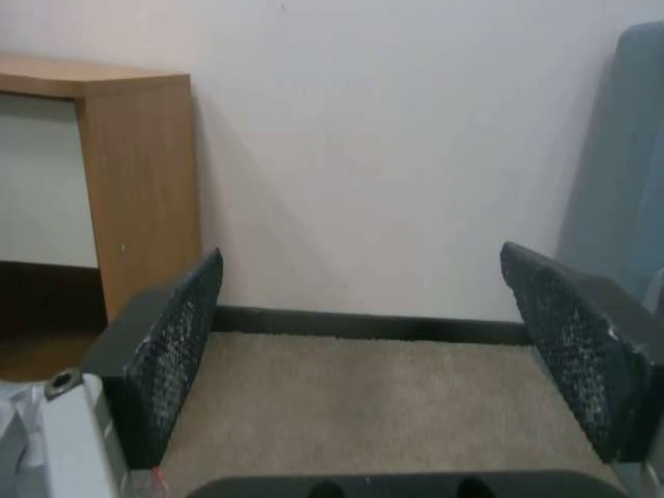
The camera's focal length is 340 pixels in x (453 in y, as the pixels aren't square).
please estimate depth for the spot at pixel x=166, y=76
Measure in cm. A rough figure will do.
55 centimetres
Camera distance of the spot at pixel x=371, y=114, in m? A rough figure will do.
0.70 metres
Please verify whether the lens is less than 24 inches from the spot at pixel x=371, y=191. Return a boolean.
False
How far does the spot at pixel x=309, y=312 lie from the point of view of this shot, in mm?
831 millimetres
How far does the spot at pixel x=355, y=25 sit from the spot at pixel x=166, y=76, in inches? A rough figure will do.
14 inches
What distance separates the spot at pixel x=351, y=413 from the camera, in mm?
676 millimetres
